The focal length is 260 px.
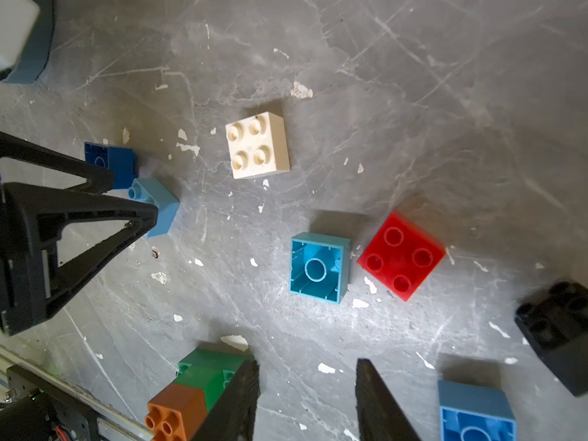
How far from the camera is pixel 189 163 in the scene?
0.21m

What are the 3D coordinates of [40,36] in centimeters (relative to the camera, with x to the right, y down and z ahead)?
(-23.1, -15.6, 24.7)

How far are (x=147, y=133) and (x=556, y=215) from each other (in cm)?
27.5

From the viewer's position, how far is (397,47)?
140mm

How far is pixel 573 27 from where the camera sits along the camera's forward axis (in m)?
0.11

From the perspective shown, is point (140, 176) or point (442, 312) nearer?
point (442, 312)

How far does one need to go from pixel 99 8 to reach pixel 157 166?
134 millimetres

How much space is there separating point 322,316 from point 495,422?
3.99 inches

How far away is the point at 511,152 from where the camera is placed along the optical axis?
4.92 inches

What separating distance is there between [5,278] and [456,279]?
215 mm

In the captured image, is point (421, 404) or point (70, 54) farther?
point (70, 54)

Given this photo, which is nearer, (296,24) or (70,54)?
(296,24)

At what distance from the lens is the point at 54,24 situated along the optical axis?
0.26 meters

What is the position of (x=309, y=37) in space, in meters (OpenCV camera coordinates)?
(0.010, -0.103, 0.159)

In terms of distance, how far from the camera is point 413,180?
0.14m

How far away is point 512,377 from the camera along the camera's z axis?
136 mm

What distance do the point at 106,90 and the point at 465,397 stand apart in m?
0.34

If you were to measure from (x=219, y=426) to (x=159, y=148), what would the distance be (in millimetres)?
209

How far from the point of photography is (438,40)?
13.2 cm

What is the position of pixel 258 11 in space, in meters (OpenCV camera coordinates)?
(-0.022, -0.125, 0.170)

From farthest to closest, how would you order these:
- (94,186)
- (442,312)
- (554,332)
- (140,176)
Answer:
(140,176) > (94,186) > (442,312) > (554,332)

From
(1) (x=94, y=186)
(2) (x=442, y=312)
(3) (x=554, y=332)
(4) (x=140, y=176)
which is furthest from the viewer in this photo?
(4) (x=140, y=176)

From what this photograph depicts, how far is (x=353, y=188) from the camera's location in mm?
158
